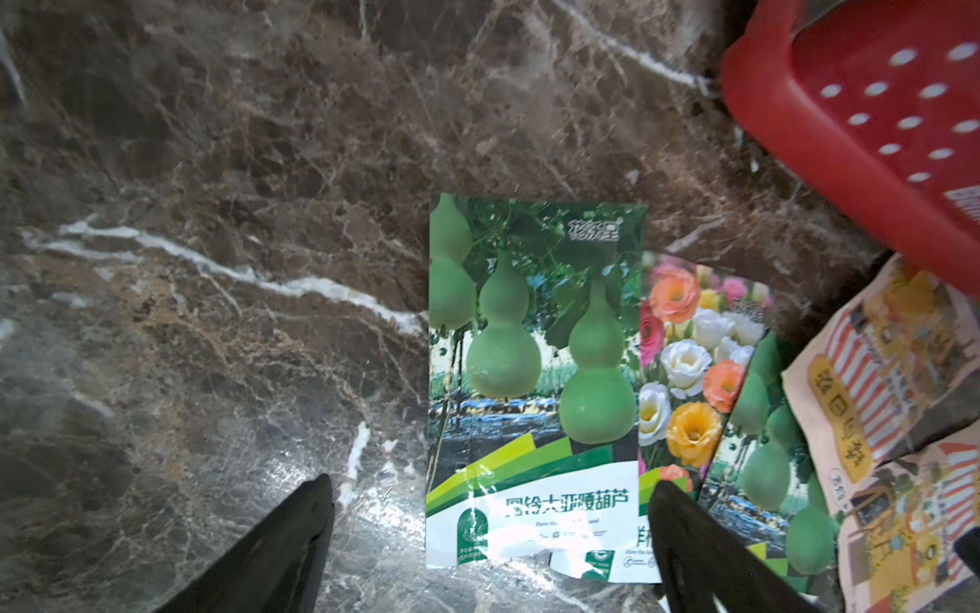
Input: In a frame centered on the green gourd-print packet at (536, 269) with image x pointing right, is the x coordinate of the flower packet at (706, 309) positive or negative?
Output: positive
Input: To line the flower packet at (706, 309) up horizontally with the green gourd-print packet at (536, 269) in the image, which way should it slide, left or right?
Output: left
